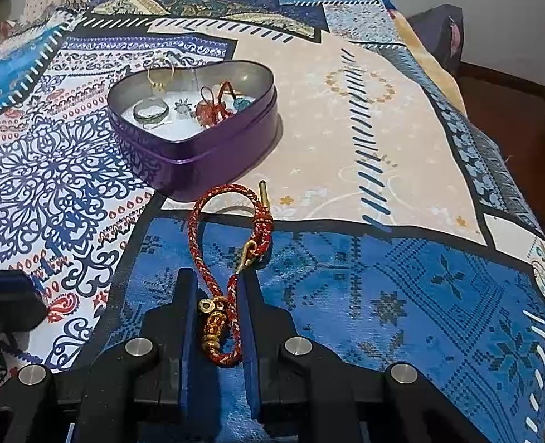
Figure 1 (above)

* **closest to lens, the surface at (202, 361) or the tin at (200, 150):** surface at (202, 361)
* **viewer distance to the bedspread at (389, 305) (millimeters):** 118
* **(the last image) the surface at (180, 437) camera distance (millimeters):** 92
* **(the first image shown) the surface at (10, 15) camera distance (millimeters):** 1129
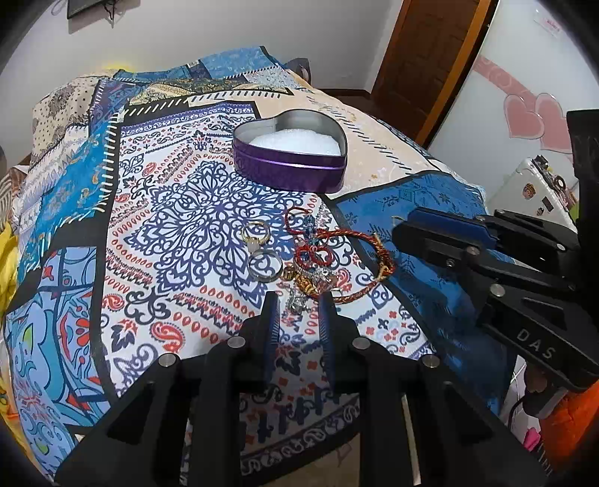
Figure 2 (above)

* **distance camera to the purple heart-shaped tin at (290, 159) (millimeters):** 159
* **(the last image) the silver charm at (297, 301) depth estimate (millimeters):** 128
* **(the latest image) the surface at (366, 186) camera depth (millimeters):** 189
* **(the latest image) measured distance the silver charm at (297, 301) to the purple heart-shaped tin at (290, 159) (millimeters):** 98
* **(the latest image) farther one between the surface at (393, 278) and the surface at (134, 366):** surface at (393, 278)
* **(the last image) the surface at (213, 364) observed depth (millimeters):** 63
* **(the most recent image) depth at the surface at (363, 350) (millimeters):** 71
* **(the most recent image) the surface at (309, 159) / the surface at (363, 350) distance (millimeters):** 130
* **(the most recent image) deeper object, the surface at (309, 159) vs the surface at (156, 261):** surface at (309, 159)
